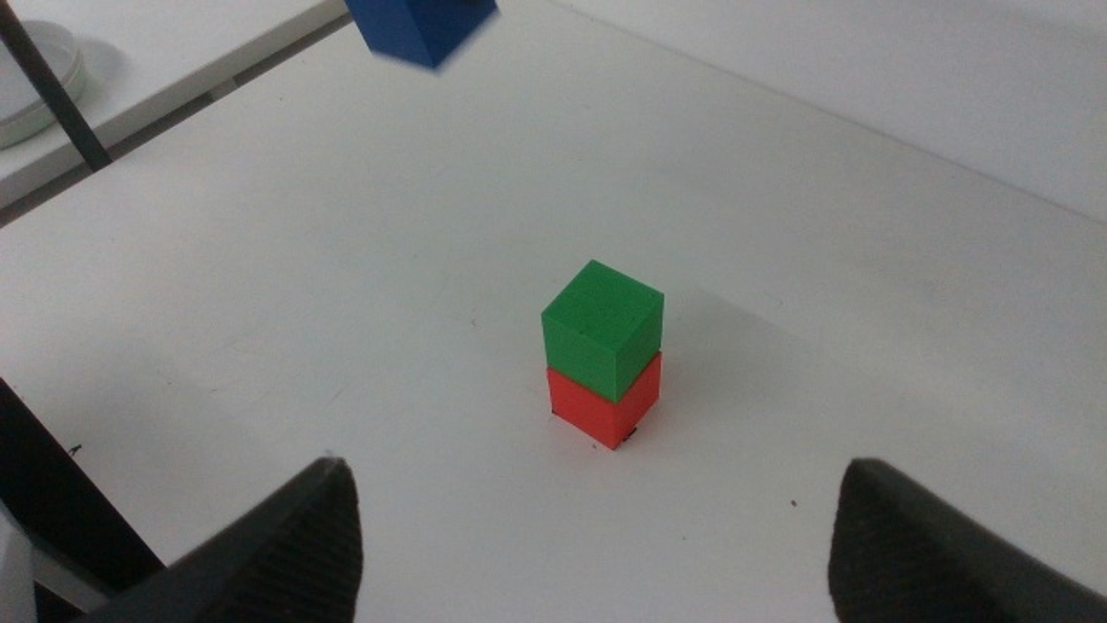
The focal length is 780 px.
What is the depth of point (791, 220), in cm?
59.5
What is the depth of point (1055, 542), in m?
0.436
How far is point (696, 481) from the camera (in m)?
0.469
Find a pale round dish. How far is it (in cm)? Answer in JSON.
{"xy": [25, 113], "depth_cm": 71.0}
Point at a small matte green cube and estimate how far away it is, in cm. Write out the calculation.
Pixel: (601, 319)
Endpoints: (573, 380), (630, 277)
Span in pixels = sqrt((630 - 573)**2 + (380 - 277)**2) = 118 px
True span ~ 6.9 cm
Depth = focal length * true span / span in pixels = 780 * 6.9 / 118 = 45.6 cm
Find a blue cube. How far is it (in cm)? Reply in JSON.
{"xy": [412, 28], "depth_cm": 35.1}
